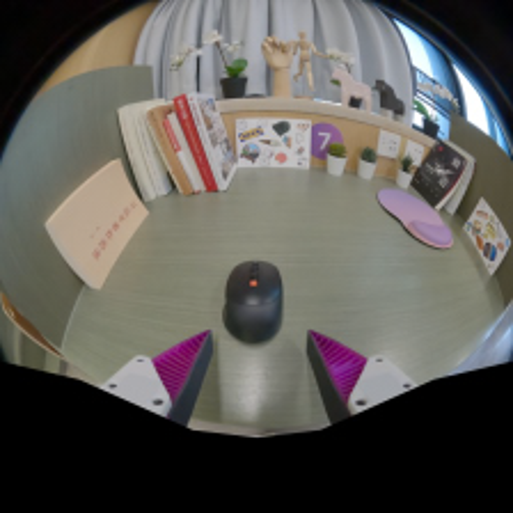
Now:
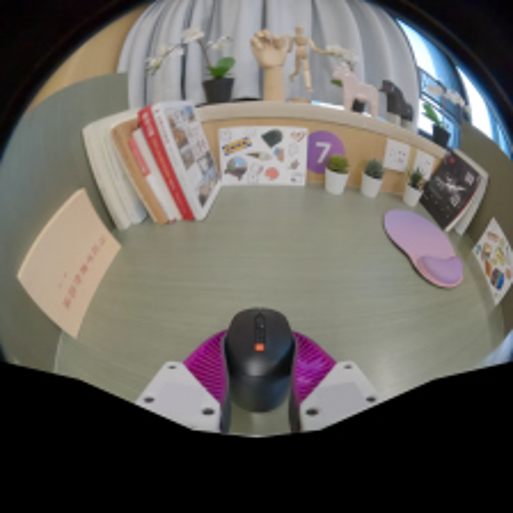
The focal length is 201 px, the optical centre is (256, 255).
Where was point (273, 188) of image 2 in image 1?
[282, 170]
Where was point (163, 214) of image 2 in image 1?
[189, 185]
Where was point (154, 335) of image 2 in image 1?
[187, 272]
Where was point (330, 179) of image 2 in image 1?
[331, 163]
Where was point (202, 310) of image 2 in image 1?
[231, 251]
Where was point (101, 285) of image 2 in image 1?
[131, 242]
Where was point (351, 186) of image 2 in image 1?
[349, 170]
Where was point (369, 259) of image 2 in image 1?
[366, 220]
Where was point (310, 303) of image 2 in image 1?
[319, 246]
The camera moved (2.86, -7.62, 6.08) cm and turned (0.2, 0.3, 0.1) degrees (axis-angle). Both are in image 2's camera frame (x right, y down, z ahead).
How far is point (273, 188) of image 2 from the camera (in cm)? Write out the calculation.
In image 1: (282, 170)
Lens distortion: too large to triangulate
Estimated depth ≈ 46.8 cm
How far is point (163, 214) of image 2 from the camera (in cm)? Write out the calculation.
In image 1: (189, 185)
Lens distortion: too large to triangulate
Estimated depth ≈ 36.9 cm
